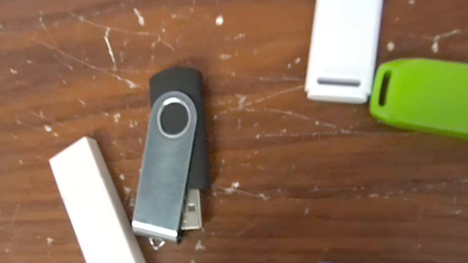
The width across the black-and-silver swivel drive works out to 23 mm.
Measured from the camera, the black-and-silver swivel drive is 136 mm away.
